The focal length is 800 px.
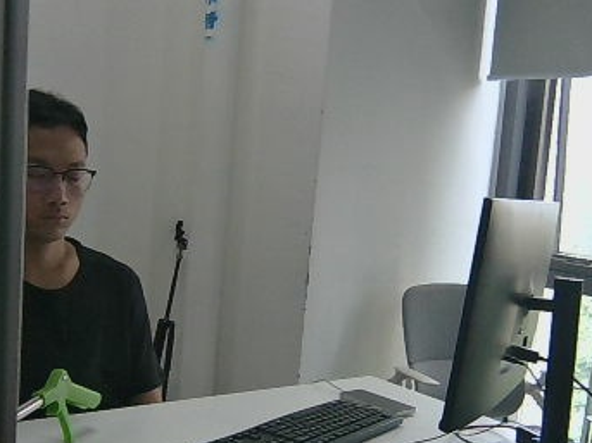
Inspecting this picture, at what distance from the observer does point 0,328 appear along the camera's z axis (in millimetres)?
534

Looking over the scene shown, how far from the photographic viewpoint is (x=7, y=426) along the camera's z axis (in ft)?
1.806

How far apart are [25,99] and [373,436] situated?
0.964 m

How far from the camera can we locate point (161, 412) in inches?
52.15

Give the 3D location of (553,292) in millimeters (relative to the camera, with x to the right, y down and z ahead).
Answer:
(413, 115, 1323)

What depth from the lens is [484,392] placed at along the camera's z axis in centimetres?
113.4

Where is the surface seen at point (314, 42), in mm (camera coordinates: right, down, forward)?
(55, -539, 2459)

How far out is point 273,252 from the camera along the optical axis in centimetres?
258.3

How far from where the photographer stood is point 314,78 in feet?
8.045

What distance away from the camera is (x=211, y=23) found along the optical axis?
2718 mm

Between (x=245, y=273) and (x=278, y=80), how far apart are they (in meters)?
0.642

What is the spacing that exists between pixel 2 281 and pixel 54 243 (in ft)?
2.874

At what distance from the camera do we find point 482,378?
1119 mm

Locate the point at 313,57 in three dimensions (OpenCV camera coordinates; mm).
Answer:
(50, -494, 2463)

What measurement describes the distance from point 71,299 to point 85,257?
3.54 inches

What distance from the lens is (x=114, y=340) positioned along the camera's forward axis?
1409 millimetres
